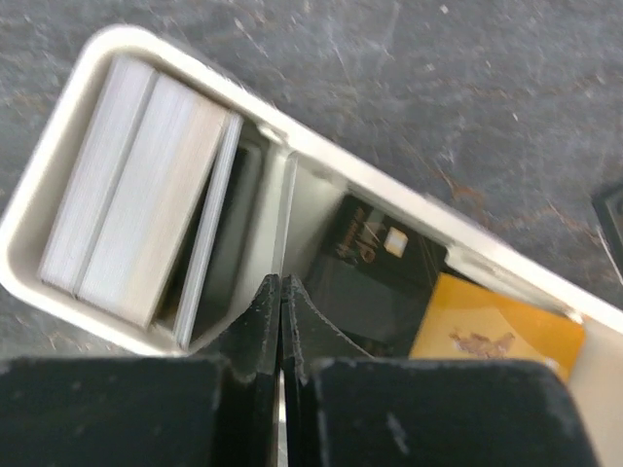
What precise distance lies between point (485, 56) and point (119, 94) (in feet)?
0.56

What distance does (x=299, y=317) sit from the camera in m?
0.10

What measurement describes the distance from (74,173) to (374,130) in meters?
0.13

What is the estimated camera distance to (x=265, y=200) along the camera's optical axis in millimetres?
202

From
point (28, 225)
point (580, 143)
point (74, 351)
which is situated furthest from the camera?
point (580, 143)

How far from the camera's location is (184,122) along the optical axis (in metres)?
0.14

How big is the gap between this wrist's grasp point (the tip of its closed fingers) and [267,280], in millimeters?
14

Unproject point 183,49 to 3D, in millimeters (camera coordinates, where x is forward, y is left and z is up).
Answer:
(188, 59, 84)

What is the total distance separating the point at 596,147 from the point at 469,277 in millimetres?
96

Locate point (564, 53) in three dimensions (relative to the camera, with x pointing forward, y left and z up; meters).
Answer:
(0.214, -0.124, 0.089)

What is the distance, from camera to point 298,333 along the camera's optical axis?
9.2 centimetres

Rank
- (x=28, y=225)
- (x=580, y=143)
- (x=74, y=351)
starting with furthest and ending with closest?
(x=580, y=143) → (x=74, y=351) → (x=28, y=225)

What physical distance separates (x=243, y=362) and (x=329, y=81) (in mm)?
159

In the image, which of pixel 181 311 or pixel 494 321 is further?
pixel 494 321

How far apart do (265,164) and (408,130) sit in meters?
0.07

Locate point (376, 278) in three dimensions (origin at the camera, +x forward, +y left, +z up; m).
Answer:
(0.195, -0.029, -0.021)

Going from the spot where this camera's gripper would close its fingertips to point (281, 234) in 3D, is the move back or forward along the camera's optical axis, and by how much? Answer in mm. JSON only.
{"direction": "forward", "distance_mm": 56}

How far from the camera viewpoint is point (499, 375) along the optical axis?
35 millimetres

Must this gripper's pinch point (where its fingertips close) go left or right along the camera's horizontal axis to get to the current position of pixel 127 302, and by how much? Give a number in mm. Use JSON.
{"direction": "left", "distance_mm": 55}

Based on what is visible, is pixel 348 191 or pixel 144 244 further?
pixel 348 191

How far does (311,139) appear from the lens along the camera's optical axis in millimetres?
141

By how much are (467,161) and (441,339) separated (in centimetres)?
8.9

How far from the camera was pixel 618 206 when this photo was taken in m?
0.22

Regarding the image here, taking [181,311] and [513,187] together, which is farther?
[513,187]

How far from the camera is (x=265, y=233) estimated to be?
8.03 inches

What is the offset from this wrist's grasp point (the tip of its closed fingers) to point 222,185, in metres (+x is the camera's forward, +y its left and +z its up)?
(-0.003, 0.020, 0.034)

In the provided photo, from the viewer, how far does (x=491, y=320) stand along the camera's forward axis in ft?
0.69
